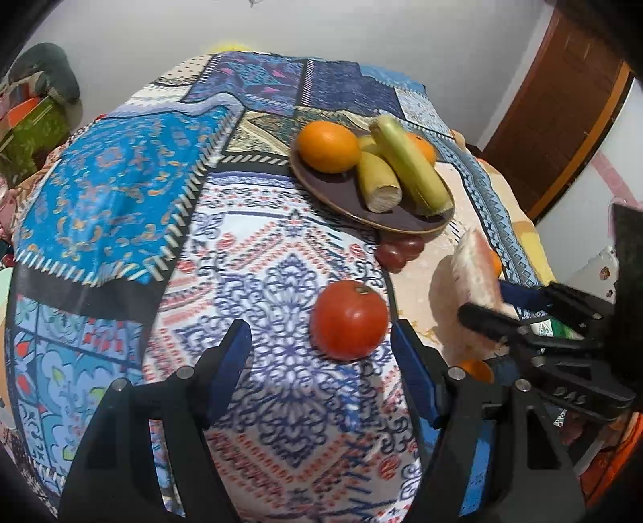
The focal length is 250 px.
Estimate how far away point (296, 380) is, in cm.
13.5
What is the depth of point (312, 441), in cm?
11.0
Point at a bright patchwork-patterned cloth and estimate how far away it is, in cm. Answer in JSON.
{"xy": [121, 209], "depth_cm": 15.9}
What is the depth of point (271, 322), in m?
0.15
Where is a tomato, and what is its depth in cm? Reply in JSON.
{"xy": [349, 319], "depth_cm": 12.7}
